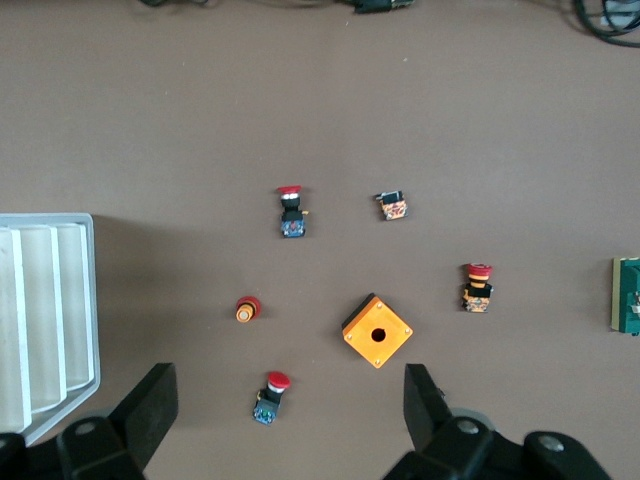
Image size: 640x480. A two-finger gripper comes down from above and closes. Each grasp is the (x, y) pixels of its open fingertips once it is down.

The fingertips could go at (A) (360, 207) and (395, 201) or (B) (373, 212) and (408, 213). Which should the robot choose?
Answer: B

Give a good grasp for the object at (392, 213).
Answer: [[373, 208], [408, 202]]

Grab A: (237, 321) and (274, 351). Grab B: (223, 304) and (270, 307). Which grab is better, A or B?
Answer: B

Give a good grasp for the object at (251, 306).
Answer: [[228, 315], [266, 305]]

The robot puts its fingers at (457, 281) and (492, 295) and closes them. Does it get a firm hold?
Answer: Yes

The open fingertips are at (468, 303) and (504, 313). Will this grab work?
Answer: No

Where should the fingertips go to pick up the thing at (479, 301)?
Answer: [[449, 287], [499, 286]]

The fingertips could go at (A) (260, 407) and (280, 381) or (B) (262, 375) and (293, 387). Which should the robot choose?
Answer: B

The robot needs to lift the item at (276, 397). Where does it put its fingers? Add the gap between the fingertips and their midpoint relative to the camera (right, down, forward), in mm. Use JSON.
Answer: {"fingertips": [[254, 388], [286, 400]], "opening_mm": 57, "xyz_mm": [-86, 246, 634]}

